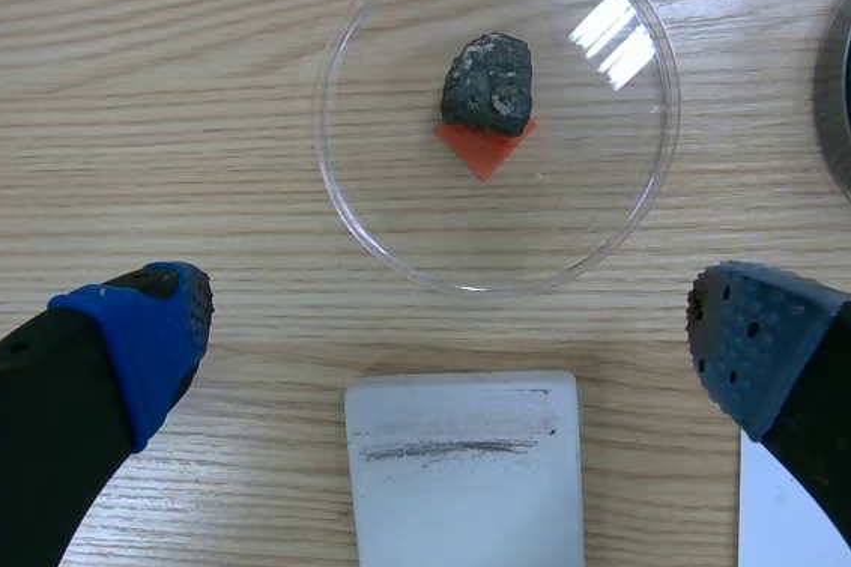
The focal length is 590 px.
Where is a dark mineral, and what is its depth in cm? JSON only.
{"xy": [487, 93], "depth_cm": 14.2}
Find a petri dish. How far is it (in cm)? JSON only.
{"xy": [520, 232], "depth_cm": 16.0}
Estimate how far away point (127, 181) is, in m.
0.177
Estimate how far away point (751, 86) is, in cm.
14.7
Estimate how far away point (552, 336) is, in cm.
16.2
